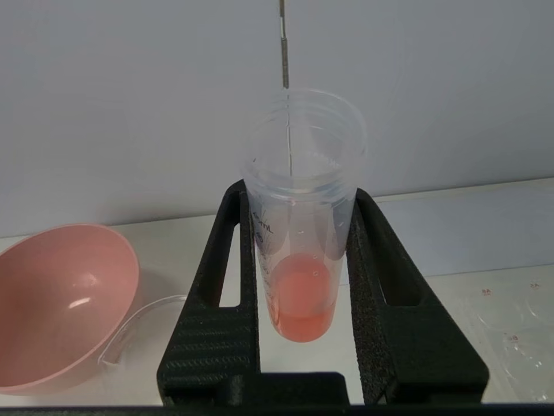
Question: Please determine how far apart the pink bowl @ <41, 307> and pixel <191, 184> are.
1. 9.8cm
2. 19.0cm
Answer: 2.

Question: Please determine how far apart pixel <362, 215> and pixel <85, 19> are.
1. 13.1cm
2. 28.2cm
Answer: 2.

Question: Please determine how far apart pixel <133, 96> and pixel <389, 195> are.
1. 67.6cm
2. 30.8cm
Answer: 2.

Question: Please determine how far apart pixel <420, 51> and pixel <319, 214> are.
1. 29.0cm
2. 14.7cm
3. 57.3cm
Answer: 1.

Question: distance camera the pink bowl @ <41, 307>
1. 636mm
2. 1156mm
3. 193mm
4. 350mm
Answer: 4.

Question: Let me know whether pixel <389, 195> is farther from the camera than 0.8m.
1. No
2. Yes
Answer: 1.

